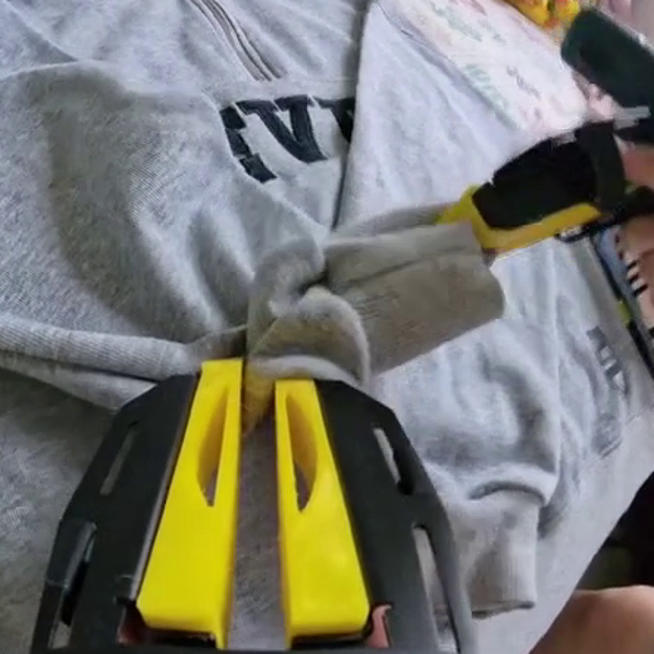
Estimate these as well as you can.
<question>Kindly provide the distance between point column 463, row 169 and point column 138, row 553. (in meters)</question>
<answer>About 0.409 m</answer>
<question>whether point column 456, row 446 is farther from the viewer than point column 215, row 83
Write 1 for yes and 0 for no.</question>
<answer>0</answer>
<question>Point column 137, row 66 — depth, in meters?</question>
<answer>About 0.270 m</answer>
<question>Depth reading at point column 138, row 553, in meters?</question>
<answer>About 0.059 m</answer>
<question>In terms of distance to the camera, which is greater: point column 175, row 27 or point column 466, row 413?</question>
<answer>Point column 175, row 27</answer>
